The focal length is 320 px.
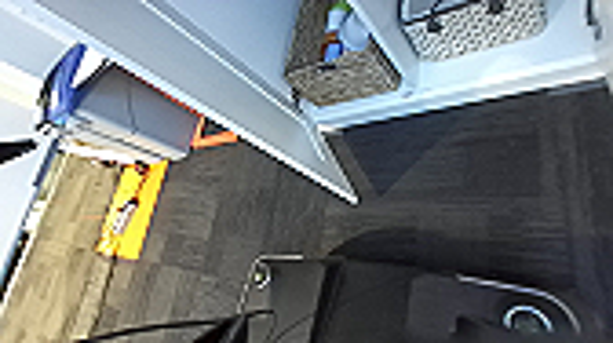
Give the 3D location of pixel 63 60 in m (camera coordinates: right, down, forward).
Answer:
(-1.205, -0.585, 1.633)

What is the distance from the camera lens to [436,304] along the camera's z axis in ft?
1.800

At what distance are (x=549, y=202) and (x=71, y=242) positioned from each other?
291.7 centimetres

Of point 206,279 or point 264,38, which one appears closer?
point 264,38

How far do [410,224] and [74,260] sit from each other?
7.884 ft

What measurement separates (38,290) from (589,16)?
11.411ft

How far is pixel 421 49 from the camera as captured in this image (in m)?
0.898

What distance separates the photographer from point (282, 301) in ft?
2.435

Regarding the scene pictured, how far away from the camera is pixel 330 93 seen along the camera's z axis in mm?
1071

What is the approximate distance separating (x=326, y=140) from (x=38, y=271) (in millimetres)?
2865

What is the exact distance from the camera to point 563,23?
29.89 inches

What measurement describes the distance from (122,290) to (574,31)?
2125mm

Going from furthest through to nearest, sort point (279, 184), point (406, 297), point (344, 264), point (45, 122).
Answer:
point (45, 122) → point (279, 184) → point (344, 264) → point (406, 297)

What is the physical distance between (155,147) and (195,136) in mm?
219

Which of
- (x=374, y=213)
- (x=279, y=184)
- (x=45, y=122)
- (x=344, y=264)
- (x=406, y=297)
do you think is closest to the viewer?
(x=406, y=297)

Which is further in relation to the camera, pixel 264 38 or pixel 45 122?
pixel 45 122

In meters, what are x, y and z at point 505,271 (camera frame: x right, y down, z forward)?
(0.479, 0.227, 0.736)

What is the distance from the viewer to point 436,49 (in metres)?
0.887

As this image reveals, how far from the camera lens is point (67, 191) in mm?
2941

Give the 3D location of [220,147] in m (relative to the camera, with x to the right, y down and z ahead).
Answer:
(-0.395, -0.134, 1.635)

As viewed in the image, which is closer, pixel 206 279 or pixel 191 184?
pixel 206 279

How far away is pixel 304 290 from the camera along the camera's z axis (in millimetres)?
723

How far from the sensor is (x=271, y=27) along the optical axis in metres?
1.091
